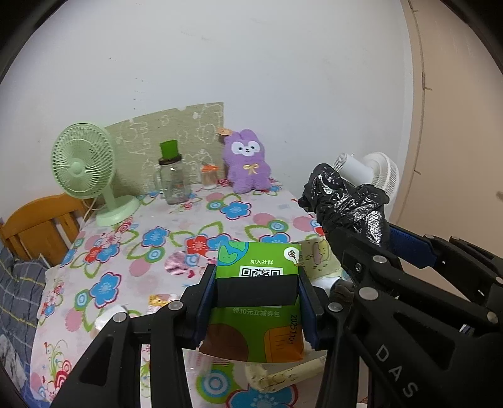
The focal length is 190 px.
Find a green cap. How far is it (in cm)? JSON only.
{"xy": [170, 146], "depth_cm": 47.3}
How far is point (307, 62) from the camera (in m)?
0.528
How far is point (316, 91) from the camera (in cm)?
60.3
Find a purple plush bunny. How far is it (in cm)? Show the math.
Position in the image: (243, 150)
Edge pixels: (228, 166), (264, 157)
Apparent size = sqrt((264 - 228)^2 + (166 - 157)^2) = 37 px
Physical size: about 11.8 cm
Distance from the camera = focal length * physical size / apparent size = 190 * 11.8 / 37 = 60.6 cm
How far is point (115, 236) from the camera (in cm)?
42.8
